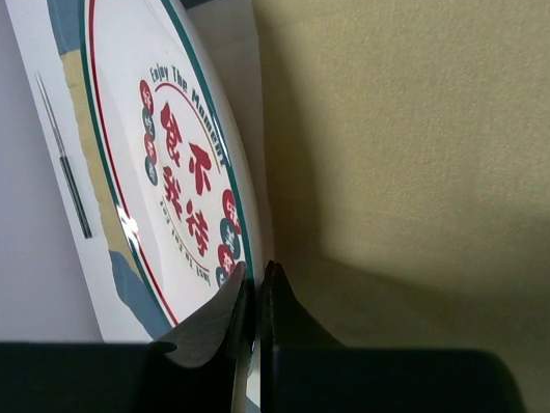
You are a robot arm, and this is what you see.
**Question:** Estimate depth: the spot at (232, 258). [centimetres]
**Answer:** approx. 18.0 cm

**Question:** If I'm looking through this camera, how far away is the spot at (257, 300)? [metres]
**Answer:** approx. 0.101 m

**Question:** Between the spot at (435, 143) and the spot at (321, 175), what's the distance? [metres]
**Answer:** approx. 0.044 m

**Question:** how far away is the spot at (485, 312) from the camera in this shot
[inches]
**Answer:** approx. 3.8 in

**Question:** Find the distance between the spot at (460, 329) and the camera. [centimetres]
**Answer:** approx. 10.4 cm

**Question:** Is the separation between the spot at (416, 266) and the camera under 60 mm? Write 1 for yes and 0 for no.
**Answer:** 0

